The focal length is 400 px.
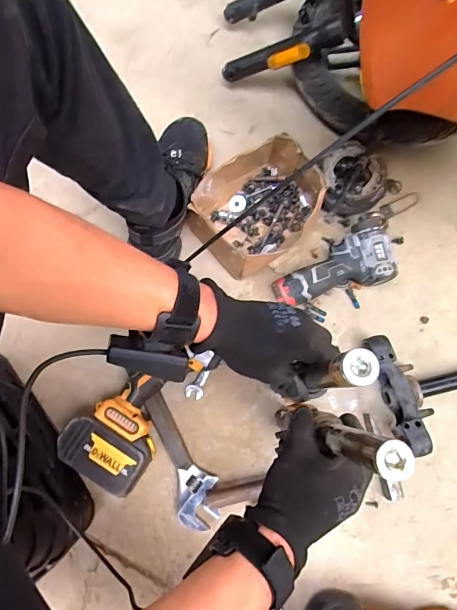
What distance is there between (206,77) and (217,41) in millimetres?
98

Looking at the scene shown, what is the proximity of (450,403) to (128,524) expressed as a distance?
519 mm

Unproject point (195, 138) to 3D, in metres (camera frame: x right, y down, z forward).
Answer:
(-0.054, -0.276, 0.658)

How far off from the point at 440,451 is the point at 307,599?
0.947ft

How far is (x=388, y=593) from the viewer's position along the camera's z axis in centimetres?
56.1

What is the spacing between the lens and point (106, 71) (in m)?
0.383

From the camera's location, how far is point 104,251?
268mm

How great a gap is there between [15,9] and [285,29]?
26.66 inches

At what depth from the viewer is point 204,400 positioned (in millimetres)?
624

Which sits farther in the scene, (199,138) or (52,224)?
(199,138)

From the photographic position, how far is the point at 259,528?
0.305m

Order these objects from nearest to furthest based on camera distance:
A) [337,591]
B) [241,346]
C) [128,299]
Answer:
[128,299] → [241,346] → [337,591]

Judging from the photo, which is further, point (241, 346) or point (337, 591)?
point (337, 591)

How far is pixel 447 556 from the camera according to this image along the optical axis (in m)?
0.575

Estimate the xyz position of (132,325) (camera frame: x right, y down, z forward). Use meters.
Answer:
(-0.072, 0.016, 0.299)

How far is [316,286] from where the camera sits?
0.614 meters

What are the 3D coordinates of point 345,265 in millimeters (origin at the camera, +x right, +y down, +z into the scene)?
(185, -62, 632)

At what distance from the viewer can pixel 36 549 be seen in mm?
447

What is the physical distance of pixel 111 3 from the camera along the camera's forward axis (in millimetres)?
808

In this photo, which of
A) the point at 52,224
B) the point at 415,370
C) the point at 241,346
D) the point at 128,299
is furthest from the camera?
the point at 415,370

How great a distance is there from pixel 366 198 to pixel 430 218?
0.138 m

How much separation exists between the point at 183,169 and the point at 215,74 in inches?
9.93

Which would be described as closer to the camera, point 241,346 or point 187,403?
point 241,346
